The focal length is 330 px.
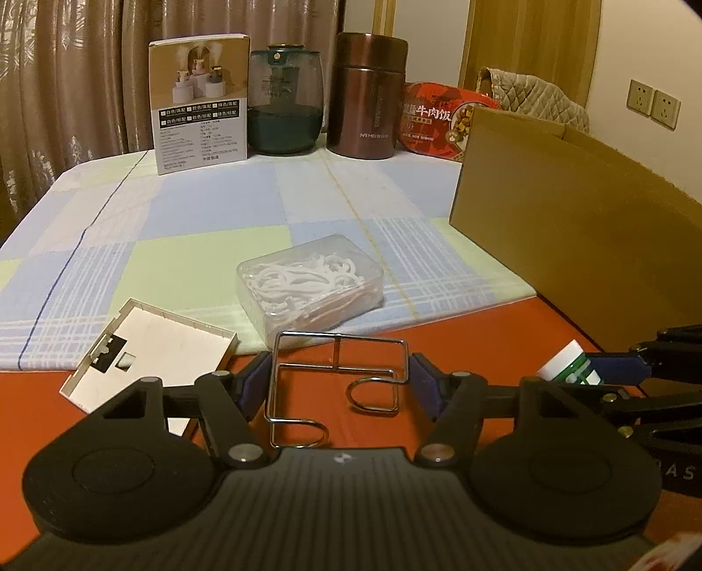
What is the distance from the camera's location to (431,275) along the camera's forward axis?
0.26 m

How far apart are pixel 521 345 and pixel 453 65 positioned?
0.63 meters

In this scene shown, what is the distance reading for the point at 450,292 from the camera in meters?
0.24

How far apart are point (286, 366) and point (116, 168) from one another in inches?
17.68

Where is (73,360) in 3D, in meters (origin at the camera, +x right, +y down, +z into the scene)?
(-0.176, 0.053, 0.155)

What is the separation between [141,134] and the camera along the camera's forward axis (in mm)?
1012

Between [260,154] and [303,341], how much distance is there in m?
0.35

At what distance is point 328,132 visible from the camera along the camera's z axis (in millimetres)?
478

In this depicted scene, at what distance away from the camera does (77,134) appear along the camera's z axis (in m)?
0.94

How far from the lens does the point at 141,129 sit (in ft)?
3.27

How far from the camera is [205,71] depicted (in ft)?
1.07

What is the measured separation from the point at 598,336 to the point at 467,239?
6.35 inches

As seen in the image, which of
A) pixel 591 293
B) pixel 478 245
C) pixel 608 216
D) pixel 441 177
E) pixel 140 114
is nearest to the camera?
pixel 608 216

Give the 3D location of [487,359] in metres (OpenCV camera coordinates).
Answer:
(0.095, 0.053, 0.196)

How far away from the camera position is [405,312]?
22.4 cm

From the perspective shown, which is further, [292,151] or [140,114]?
[140,114]

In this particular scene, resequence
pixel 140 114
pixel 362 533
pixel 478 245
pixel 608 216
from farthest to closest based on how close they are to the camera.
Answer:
1. pixel 140 114
2. pixel 478 245
3. pixel 608 216
4. pixel 362 533

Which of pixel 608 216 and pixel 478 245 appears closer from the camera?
pixel 608 216

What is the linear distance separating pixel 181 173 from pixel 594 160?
1.483ft

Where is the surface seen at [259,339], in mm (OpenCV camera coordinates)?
(-50, 37, 193)

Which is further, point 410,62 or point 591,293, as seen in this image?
point 410,62

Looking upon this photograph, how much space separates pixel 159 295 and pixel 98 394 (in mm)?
89

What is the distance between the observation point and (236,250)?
0.26 meters
